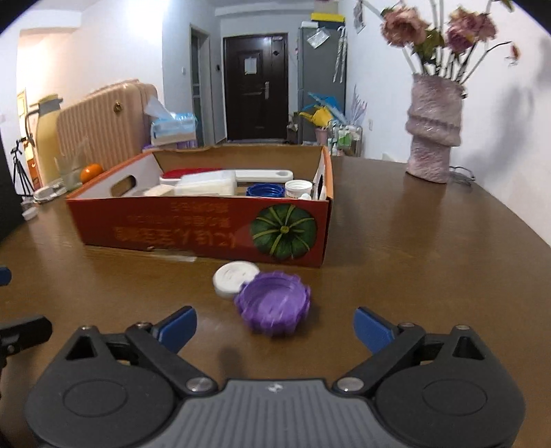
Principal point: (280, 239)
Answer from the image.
1. Report x, y, z in cm for the round white lid, relative to the camera, with axes x right, y down, z forward.
(-3.8, 2.4, 22.1)
